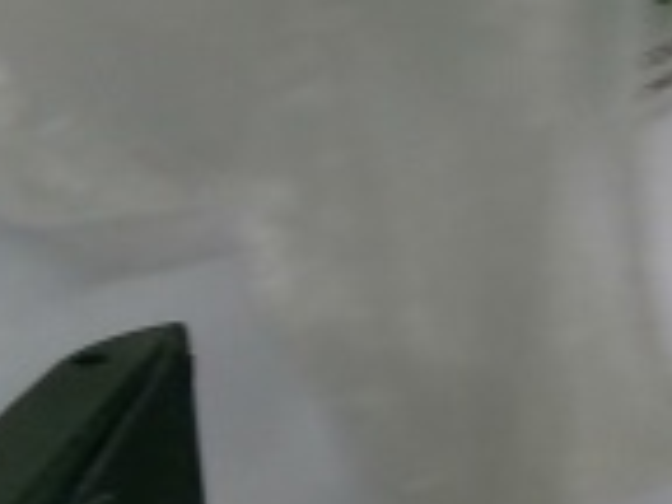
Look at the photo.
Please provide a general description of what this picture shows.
The picture is a blurry close-up of a pale grey, wrinkled, sheet-like material over a whitish surface, with a dark, pointed gripper finger at the lower left.
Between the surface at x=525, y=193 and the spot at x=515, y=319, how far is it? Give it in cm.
2
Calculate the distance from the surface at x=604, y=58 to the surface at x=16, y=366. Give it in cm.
11
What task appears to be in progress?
Unclear; possibly handling a pale, flexible material
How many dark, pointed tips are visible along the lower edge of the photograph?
One
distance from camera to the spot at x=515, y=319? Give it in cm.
16
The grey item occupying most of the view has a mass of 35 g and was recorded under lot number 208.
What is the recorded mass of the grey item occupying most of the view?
Its recorded mass is 35 g.
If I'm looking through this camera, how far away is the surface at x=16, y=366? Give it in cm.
16
